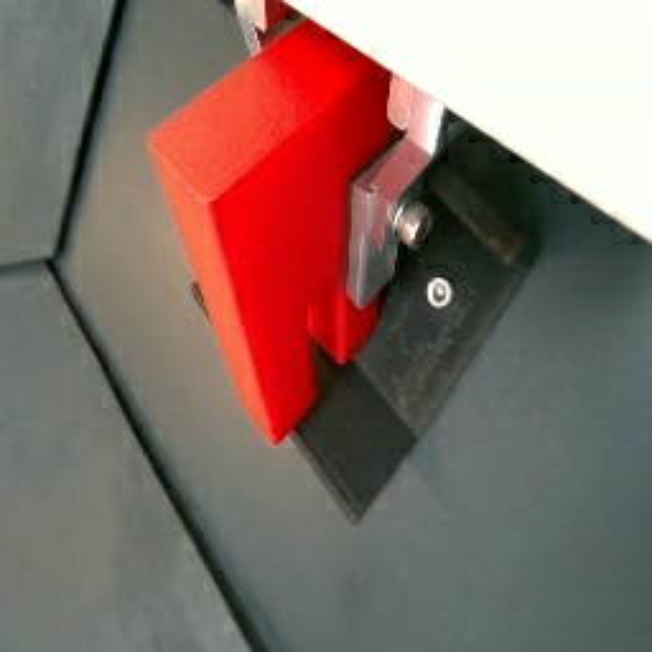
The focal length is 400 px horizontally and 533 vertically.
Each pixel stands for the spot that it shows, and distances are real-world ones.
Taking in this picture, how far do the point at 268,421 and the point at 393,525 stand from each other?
8.6 cm

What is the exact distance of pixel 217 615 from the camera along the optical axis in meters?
0.243

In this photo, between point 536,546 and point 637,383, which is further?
point 536,546

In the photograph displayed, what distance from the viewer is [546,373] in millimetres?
157

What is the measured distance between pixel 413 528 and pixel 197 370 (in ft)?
0.501

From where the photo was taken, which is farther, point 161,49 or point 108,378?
point 108,378

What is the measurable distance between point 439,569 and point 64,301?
0.323 meters

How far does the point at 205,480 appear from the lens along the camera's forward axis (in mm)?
264

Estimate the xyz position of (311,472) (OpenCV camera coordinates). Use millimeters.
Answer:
(-4, 60, 218)

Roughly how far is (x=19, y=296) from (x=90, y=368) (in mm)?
91

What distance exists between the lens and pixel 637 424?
0.143 m

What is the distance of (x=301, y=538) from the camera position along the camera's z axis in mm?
225

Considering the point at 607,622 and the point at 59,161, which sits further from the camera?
the point at 59,161

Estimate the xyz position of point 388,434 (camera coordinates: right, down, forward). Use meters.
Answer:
(0.031, 0.037, 0.179)

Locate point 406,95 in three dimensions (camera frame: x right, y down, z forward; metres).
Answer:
(0.023, -0.046, 0.106)

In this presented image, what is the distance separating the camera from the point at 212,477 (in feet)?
0.852

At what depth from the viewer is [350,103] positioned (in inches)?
4.04

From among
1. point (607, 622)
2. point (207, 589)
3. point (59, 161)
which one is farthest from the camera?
point (59, 161)

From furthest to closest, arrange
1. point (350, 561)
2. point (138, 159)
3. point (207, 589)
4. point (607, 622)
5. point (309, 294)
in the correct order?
point (138, 159), point (207, 589), point (350, 561), point (607, 622), point (309, 294)

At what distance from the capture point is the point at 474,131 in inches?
6.52

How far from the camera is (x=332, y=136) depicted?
0.340ft

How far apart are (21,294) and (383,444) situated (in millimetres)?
327

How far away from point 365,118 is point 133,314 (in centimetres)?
24.0
